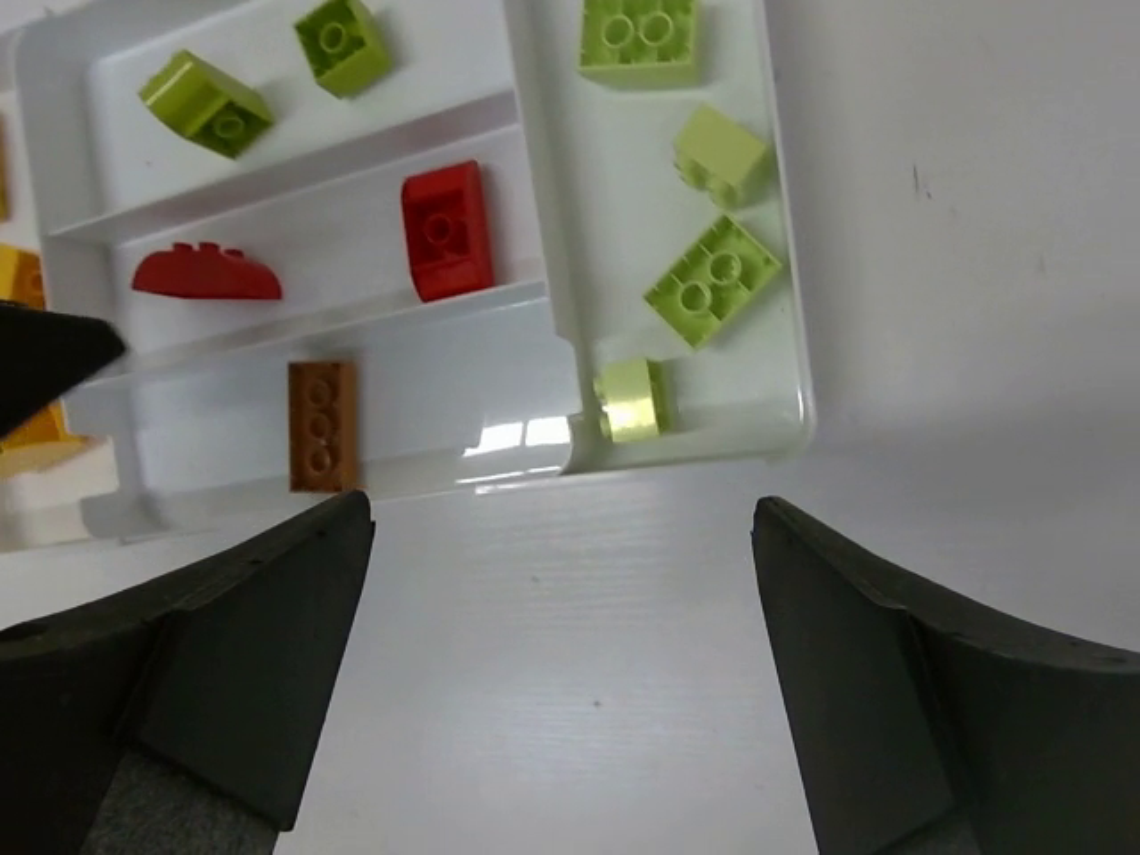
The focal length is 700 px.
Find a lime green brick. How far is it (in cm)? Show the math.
Location: (191, 97)
Edge pixels: (187, 138), (225, 75)
Apparent size = √((225 - 187)² + (138 - 75)²) = 74 px
Actual size ≈ 3.4 cm
Depth = focal length × actual size / apparent size = 700 × 3.4 / 74 = 32.2 cm
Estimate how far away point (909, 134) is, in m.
0.273
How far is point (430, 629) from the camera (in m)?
0.337
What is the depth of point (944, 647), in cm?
7.1
